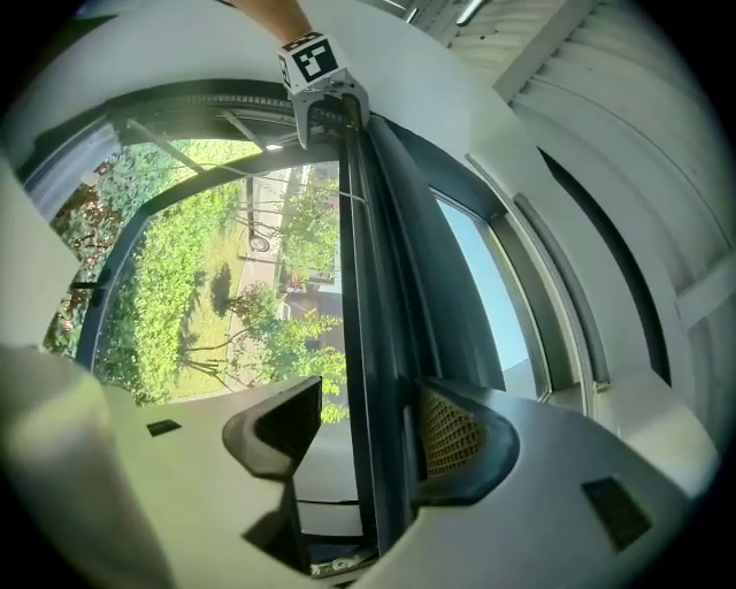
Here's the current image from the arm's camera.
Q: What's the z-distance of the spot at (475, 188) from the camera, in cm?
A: 51.9cm
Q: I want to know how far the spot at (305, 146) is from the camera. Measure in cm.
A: 25.2cm
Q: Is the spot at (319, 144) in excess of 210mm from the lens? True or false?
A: true
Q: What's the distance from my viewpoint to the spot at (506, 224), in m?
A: 0.619m
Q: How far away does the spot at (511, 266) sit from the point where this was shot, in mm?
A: 596mm
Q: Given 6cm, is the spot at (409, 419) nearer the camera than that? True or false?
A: false
